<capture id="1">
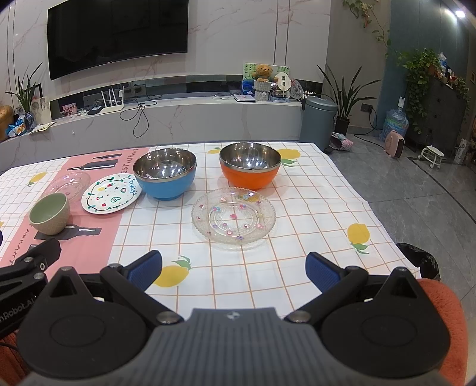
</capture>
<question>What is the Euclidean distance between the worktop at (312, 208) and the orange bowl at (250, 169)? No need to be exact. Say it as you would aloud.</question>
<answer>six inches</answer>
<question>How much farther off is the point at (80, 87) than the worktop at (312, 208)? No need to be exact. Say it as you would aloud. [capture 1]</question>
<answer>thirty-seven inches</answer>
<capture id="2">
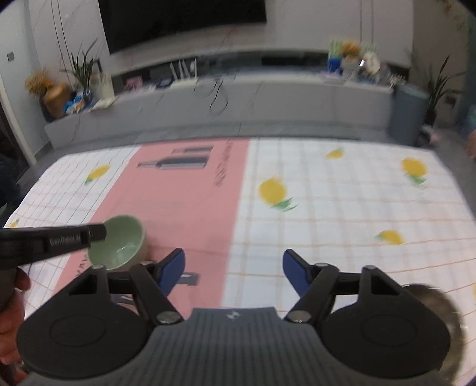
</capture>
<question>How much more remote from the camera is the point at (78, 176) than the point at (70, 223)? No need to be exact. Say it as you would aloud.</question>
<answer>five inches</answer>
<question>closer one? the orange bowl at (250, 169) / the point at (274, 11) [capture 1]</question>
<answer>the orange bowl at (250, 169)</answer>
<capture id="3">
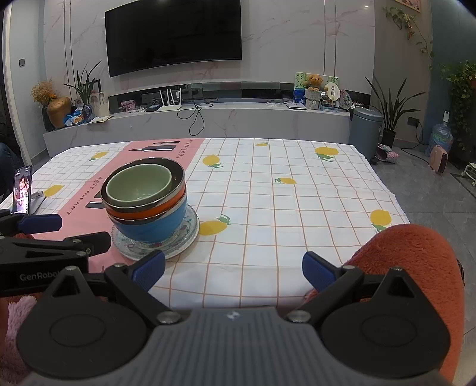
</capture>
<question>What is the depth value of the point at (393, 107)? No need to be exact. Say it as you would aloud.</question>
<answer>fifty-eight inches</answer>
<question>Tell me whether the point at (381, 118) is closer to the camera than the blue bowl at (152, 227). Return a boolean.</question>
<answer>false</answer>
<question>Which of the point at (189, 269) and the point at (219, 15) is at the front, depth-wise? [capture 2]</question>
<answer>the point at (189, 269)</answer>
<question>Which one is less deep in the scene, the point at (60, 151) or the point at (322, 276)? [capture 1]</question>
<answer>the point at (322, 276)</answer>
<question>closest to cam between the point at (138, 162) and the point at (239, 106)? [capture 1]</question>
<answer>the point at (138, 162)</answer>
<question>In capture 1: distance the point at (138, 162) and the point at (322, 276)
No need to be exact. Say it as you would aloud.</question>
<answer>sixteen inches</answer>
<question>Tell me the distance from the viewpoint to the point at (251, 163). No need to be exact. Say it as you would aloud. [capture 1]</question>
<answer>nineteen inches</answer>
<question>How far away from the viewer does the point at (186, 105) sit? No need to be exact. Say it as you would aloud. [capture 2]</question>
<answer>fifty-five inches</answer>
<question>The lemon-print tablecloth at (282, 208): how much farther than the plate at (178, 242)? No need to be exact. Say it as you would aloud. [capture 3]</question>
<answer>four inches</answer>
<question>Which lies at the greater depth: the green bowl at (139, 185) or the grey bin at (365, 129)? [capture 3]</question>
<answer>the grey bin</answer>
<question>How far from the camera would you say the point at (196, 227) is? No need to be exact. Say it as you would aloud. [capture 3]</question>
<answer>fourteen inches</answer>
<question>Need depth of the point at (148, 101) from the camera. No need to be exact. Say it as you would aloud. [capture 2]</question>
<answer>fifty-five inches</answer>
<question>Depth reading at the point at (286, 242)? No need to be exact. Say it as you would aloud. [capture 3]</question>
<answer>fourteen inches</answer>
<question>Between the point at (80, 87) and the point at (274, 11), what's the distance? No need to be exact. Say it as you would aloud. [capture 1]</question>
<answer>sixty-seven inches</answer>
